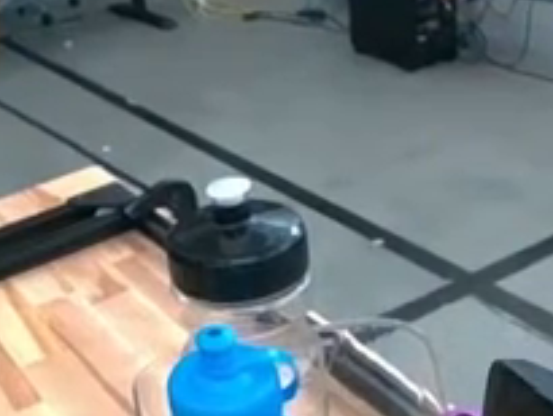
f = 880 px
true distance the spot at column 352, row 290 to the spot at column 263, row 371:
205.5cm.
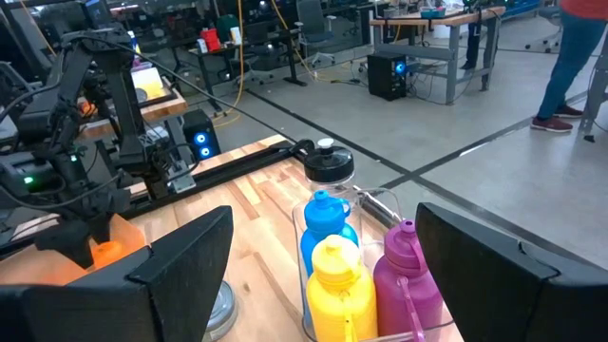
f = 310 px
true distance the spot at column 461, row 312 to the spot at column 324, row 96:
422.1cm.
